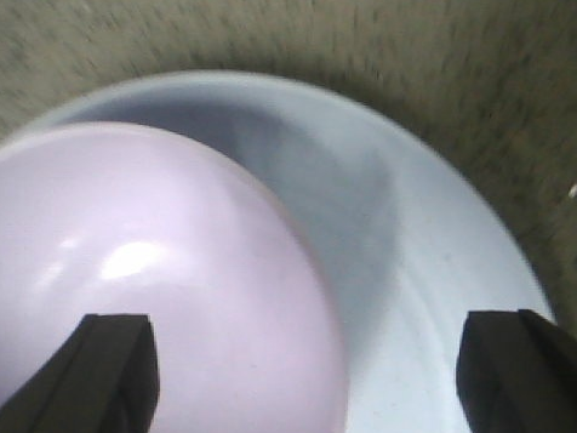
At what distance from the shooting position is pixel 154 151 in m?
0.180

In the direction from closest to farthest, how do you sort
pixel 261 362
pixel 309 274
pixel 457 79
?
1. pixel 309 274
2. pixel 261 362
3. pixel 457 79

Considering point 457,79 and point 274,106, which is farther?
point 457,79

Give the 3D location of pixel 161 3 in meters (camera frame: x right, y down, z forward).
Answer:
(-0.051, -0.087, 0.244)

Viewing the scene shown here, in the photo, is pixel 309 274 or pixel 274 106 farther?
pixel 274 106

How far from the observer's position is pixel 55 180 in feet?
0.610

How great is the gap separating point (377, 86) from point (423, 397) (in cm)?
11.4

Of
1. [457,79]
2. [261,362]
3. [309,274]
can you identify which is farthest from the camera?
[457,79]

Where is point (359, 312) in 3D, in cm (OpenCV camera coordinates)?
(2.4, 3.3, 20.6)

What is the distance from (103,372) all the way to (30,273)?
0.125 meters

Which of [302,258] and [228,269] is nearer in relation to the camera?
[302,258]

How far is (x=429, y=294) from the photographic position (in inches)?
7.94

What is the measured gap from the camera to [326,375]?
0.558ft

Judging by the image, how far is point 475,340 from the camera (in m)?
0.099

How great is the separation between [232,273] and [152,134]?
56mm

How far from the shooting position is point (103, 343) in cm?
9.6

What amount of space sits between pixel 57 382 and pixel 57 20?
0.201m

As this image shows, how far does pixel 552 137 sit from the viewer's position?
21.9 centimetres

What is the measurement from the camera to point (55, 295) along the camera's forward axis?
20.7 centimetres

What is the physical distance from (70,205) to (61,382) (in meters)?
0.115

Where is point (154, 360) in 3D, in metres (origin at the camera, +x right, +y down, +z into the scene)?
(-0.024, 0.026, 0.109)

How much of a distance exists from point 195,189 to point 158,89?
0.044m

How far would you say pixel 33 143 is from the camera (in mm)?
178
